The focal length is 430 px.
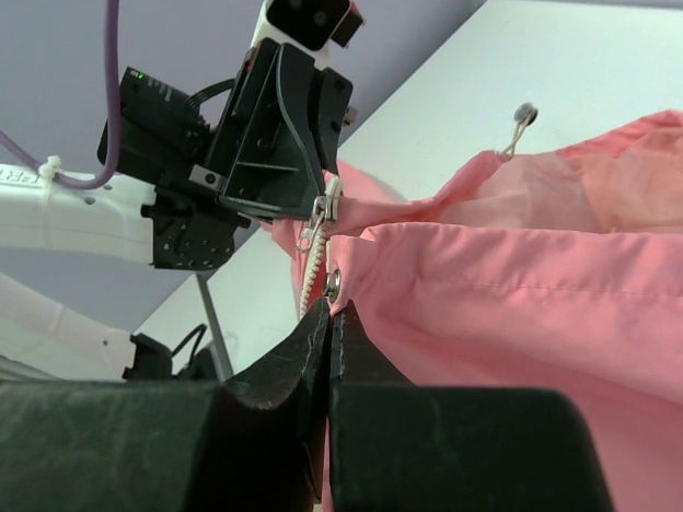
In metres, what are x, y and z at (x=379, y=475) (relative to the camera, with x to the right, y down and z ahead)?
(0.003, 0.015, 0.030)

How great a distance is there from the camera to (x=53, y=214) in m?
0.315

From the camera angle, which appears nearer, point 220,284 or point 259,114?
point 259,114

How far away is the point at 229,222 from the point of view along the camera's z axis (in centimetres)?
34.3

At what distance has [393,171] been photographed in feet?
2.028

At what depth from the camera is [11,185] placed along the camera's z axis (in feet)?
0.995

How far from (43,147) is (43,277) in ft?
0.753

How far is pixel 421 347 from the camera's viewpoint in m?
0.167

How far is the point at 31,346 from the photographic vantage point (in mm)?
409

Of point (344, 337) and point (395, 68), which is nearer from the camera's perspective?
point (344, 337)

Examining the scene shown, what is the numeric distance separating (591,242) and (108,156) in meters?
0.281

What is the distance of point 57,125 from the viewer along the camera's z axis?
0.604 meters

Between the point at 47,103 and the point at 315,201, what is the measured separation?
591 millimetres

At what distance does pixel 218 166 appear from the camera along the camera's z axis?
243 mm

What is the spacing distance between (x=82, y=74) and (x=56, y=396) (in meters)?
0.690

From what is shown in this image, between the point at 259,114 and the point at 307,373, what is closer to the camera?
the point at 307,373

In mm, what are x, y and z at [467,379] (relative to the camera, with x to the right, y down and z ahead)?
(50, 49, 171)

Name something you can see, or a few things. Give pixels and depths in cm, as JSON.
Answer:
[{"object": "jacket", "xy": [517, 290], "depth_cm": 17.3}, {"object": "metal snap", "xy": [333, 282], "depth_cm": 14.1}, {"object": "zipper teeth", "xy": [311, 274], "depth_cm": 17.9}]
